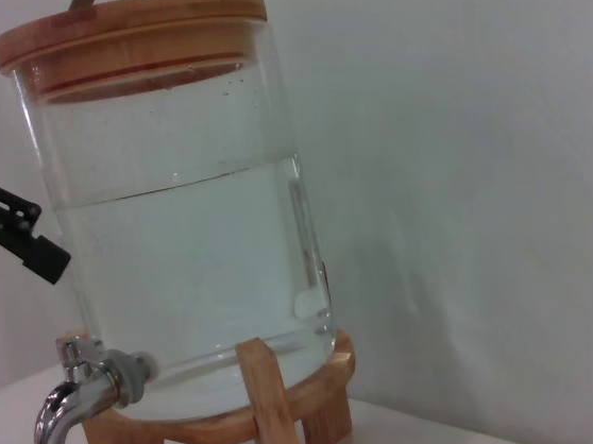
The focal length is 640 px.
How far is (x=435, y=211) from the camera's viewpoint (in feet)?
1.485

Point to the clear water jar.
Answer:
(185, 233)

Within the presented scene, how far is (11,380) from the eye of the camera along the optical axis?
1347 millimetres

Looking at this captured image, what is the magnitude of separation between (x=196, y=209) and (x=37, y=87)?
0.100 metres

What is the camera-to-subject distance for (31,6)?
0.821 metres

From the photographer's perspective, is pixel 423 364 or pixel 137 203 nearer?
pixel 137 203

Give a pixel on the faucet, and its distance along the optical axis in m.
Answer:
(75, 394), 0.347 m

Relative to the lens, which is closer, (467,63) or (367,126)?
(467,63)

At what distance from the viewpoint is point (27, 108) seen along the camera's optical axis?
0.357 meters

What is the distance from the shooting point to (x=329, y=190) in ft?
1.719

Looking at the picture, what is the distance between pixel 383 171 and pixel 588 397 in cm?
20.6

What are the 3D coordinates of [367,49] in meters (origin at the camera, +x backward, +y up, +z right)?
(-0.458, 0.122, 0.050)

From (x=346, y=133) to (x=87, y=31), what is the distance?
0.228 m

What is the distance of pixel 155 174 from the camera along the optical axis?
0.338 m

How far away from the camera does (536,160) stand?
38.8 cm

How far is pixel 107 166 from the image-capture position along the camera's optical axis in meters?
0.339

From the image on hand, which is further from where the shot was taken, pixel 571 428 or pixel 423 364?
pixel 423 364

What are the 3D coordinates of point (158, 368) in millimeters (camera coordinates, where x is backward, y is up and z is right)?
(-362, -82, -77)
